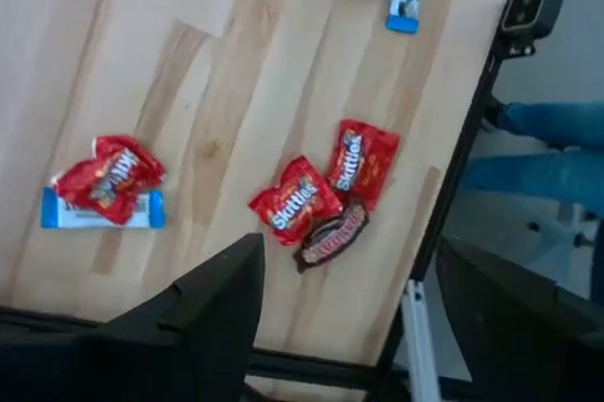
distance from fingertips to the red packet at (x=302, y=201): 0.271 metres
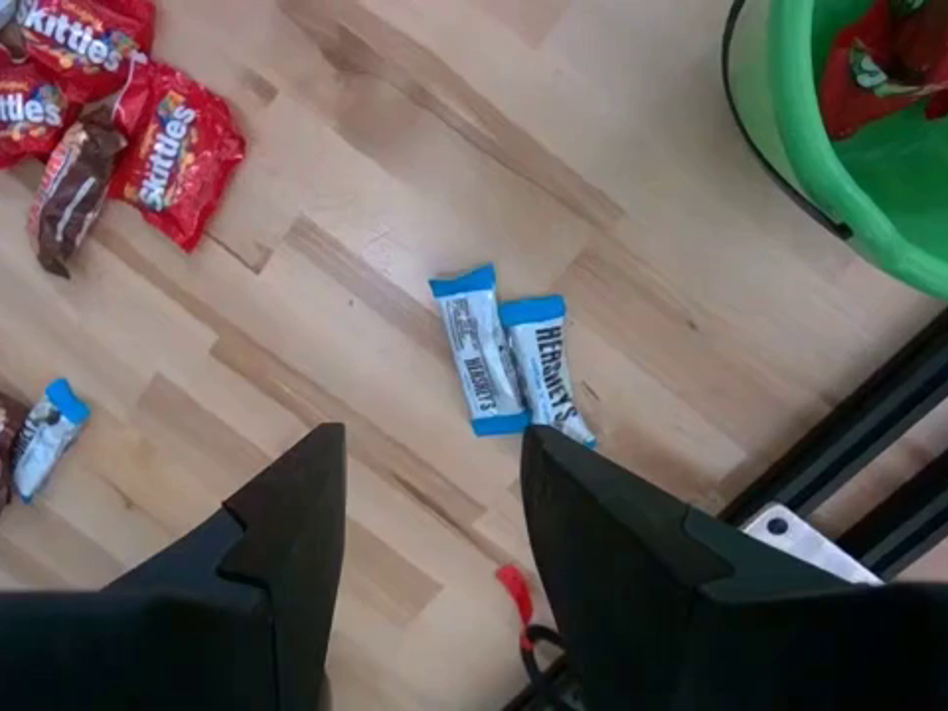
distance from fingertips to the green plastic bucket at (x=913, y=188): 0.283 metres
